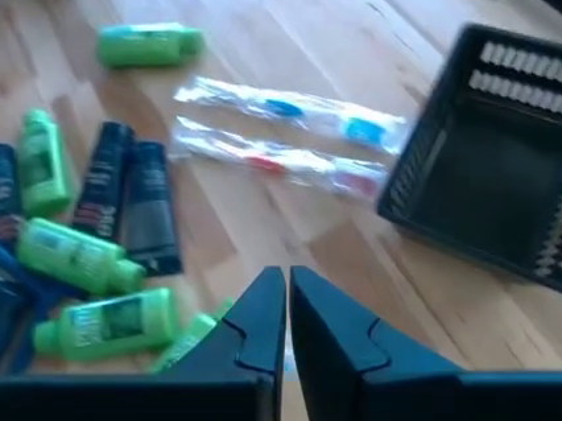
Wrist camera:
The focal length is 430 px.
[INFO] the dark blue shave butter tube at (151, 246) measured length (meters): 0.105
[INFO] the black tray at (504, 182) depth from viewpoint (meters): 0.295
[INFO] the dark blue shave butter tube at (151, 246) span across (meters): 0.035
[INFO] the dark blue shave butter tube at (151, 246) camera range (meters): 0.315
[INFO] the bright green little bottle at (41, 153) to the black tray at (504, 182) straight line (meters): 0.354
